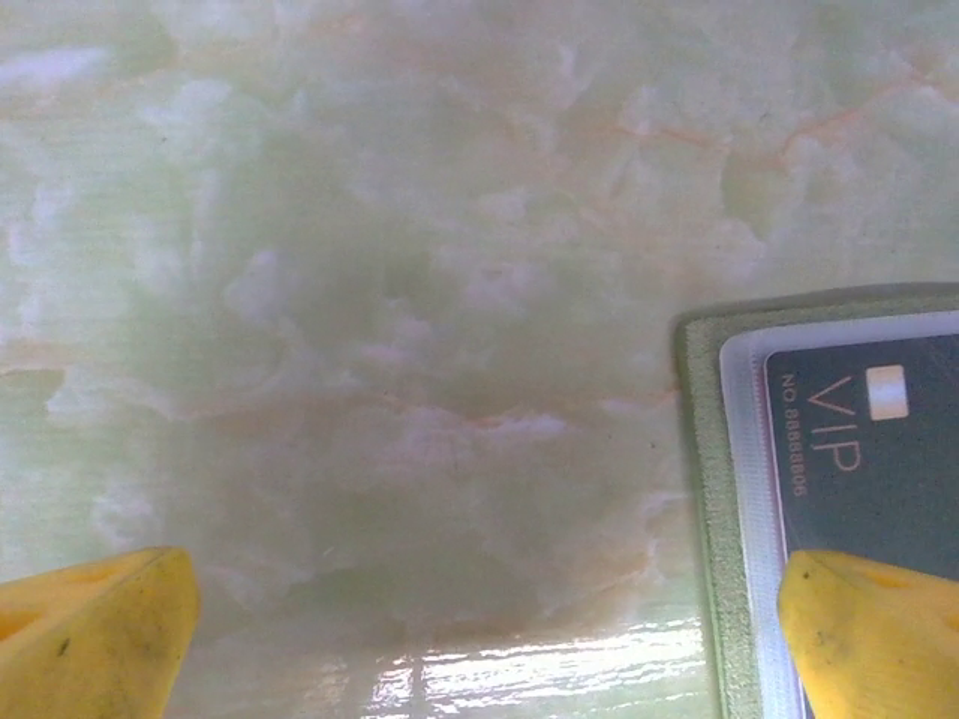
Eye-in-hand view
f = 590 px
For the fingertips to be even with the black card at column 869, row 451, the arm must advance 1.2 in.
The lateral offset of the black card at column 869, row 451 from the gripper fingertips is 3.2 in to the right.
